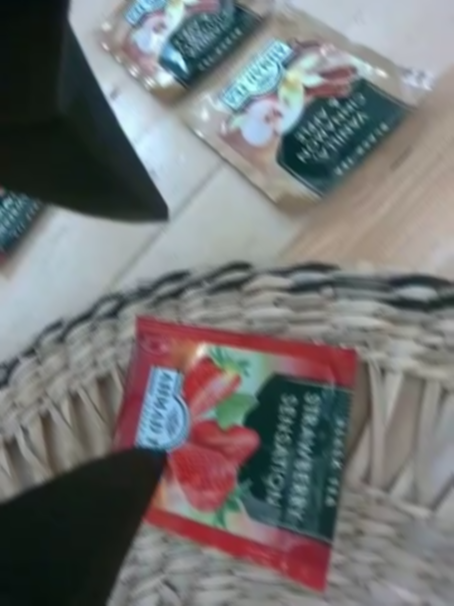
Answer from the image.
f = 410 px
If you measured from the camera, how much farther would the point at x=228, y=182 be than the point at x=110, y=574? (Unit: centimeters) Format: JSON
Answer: {"estimate_cm": 9.0}
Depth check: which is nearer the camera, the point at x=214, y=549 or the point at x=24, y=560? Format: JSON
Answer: {"estimate": "point at x=24, y=560"}
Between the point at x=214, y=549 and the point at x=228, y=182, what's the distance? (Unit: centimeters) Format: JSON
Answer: {"estimate_cm": 12.8}
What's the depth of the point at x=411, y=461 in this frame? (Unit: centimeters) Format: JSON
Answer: {"estimate_cm": 11.4}
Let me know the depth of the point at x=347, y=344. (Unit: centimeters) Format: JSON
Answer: {"estimate_cm": 12.9}
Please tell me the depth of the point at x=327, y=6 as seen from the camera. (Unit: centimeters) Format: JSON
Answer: {"estimate_cm": 16.5}
